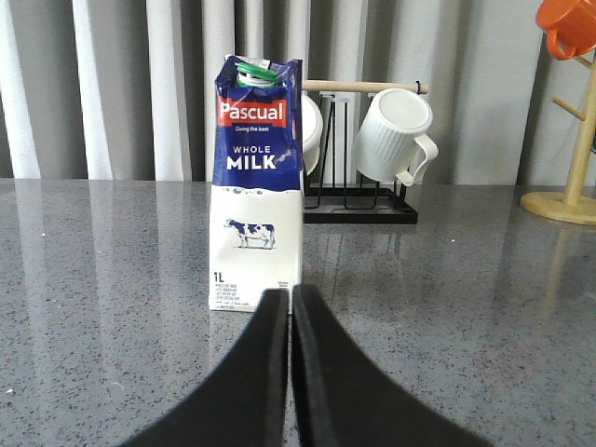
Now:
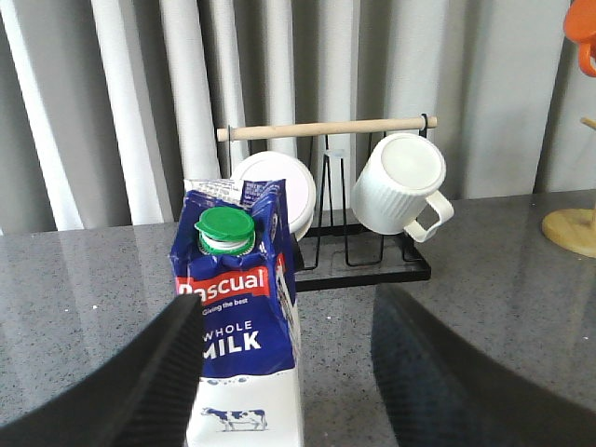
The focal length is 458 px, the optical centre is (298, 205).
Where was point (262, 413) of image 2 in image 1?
[271, 228]
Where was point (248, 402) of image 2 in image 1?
[262, 215]
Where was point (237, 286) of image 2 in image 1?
[261, 115]
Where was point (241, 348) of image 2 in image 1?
[261, 167]
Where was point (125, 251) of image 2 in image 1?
[149, 193]
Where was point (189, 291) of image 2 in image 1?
[227, 109]
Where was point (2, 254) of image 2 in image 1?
[40, 188]
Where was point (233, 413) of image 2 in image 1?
[249, 227]
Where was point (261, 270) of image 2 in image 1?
[281, 103]
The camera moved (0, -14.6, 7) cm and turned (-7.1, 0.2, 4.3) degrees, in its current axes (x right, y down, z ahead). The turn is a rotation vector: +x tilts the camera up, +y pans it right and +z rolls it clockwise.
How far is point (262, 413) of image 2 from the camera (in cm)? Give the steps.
Match in image 1: (271, 228)
Lens distortion: small
With the camera's turn undone = (271, 228) rotated by (7.1, -0.2, -4.3) degrees = (269, 173)
Disparity in y = 173 − 413 = -240 px
Pixels from centre = 173 − 205 = -32 px
Depth = (focal length × move down − pixels from centre × move ahead) / disparity = (458 × (-14.6) − (-32) × 7) / (-240) = (-6686.8 − (-224)) / (-240) = -6462.8 / (-240) = 26.9 cm
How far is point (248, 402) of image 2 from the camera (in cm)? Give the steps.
Match in image 1: (262, 215)
Lens distortion: small
With the camera's turn undone = (262, 215) rotated by (7.1, -0.2, -4.3) degrees = (259, 161)
Disparity in y = 161 − 402 = -241 px
Pixels from centre = 161 − 205 = -44 px
Depth = (focal length × move down − pixels from centre × move ahead) / disparity = (458 × (-14.6) − (-44) × 7) / (-241) = (-6686.8 − (-308)) / (-241) = -6378.8 / (-241) = 26.5 cm
